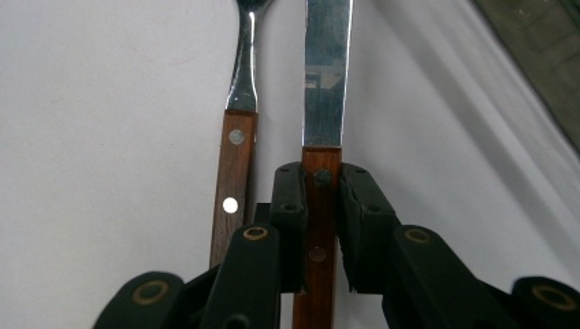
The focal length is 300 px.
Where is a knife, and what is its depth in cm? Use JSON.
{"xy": [328, 51], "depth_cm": 8.3}
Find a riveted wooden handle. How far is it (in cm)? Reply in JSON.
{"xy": [240, 119], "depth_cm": 11.4}
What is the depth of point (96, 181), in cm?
12.6
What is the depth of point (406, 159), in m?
0.121
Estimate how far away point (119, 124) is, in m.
0.124
